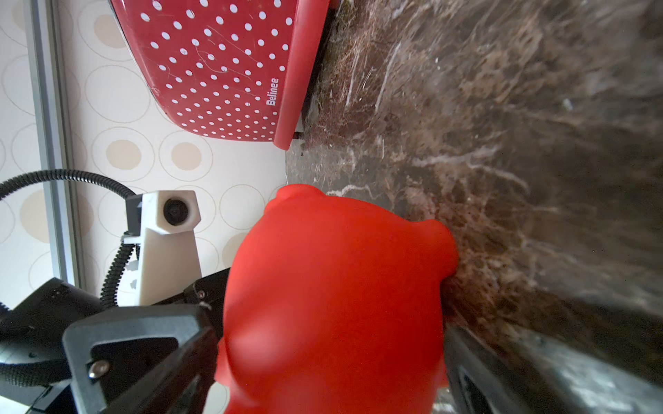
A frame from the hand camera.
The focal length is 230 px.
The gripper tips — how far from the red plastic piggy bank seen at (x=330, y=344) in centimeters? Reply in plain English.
Distance is 1.5 cm.

